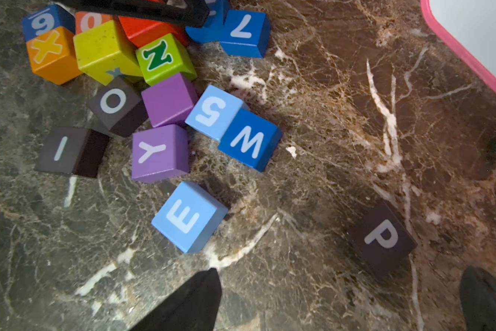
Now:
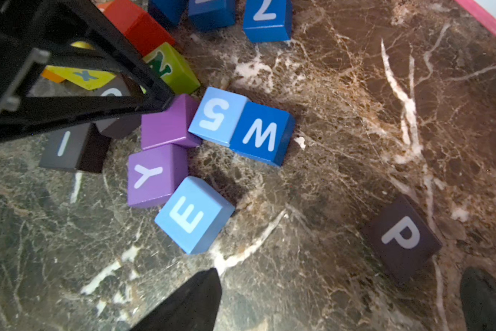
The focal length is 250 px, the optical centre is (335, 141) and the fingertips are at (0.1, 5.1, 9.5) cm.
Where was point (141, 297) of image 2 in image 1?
[137, 297]
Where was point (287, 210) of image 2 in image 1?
[279, 214]
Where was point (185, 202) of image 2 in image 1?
[181, 205]
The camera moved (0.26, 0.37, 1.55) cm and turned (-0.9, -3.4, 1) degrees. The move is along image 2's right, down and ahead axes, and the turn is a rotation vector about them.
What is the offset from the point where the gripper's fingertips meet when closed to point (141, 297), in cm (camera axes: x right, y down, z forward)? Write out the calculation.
Same point in image 1: (137, 297)
Lens distortion: small
Without the rotation = (137, 297) rotated by (0.9, 3.4, -1) degrees = (164, 288)
Parallax in x = 164 - 141 = 23 px
Pixels from centre = 164 - 335 = -171 px
Depth = (focal length * move right - pixels from centre * move ahead) / parallax = (250 * 0.26 - (-171) * 1.55) / 23 = (65 - (-265.05)) / 23 = 330.05 / 23 = 14.3 cm
Right of the camera ~ -11.1 cm
Down from the camera ~ 8.3 cm
From the fingertips = (right, down, depth) - fingertips = (-11.1, 8.3, 14.3) - (0.1, 5.1, 9.5) = (-11.2, 3.2, 4.8) cm
Would the fingertips close on that exact spot? no
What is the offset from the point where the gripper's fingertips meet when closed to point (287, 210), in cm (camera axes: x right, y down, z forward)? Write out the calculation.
Same point in image 1: (279, 214)
Lens distortion: small
Without the rotation = (279, 214) rotated by (0.9, 3.4, -1) degrees = (296, 210)
Parallax in x = 296 - 287 = 9 px, too small to triangulate
Estimated depth ~ 15.0 cm
Right of the camera ~ -2.9 cm
Down from the camera ~ 3.9 cm
From the fingertips = (right, down, depth) - fingertips = (-2.9, 3.9, 15.0) - (0.1, 5.1, 9.5) = (-3.0, -1.2, 5.5) cm
Would the fingertips close on that exact spot? no
